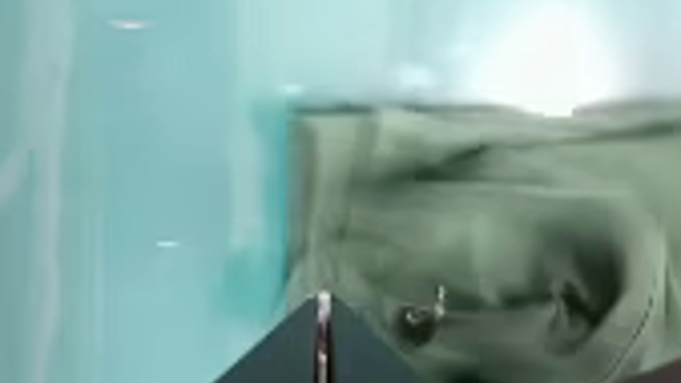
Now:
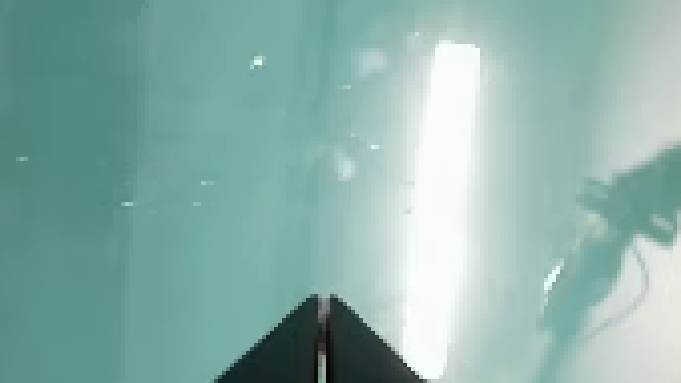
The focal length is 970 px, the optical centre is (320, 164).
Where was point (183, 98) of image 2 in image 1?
[210, 133]
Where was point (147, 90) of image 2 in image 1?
[171, 127]
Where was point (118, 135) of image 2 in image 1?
[144, 175]
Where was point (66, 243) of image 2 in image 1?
[97, 290]
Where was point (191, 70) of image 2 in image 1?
[216, 103]
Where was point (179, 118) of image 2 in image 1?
[207, 154]
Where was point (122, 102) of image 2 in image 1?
[146, 142]
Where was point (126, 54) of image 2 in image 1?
[147, 92]
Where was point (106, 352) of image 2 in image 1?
out of view
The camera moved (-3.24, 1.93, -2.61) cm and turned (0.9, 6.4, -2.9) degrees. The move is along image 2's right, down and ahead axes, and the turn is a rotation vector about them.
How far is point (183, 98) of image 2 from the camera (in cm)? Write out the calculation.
In image 1: (210, 133)
Lens distortion: small
Without the rotation = (210, 133) rotated by (-0.9, -6.4, 2.9) degrees = (100, 139)
Disparity in x = 100 - 183 = -83 px
Pixels from centre = 100 - 320 = -220 px
Depth = (focal length × move right - pixels from centre × move ahead) / disparity = (970 × (-3.24) - (-220) × (-2.61)) / (-83) = (-3142.8 - 574.2) / (-83) = -3717 / (-83) = 44.8 cm
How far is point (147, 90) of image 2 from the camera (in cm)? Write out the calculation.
In image 1: (171, 127)
Lens distortion: small
Without the rotation = (171, 127) rotated by (-0.9, -6.4, 2.9) degrees = (60, 131)
Disparity in x = 60 - 147 = -87 px
Pixels from centre = 60 - 320 = -260 px
Depth = (focal length × move right - pixels from centre × move ahead) / disparity = (970 × (-3.24) - (-260) × (-2.61)) / (-87) = (-3142.8 - 678.6) / (-87) = -3821.4 / (-87) = 43.9 cm
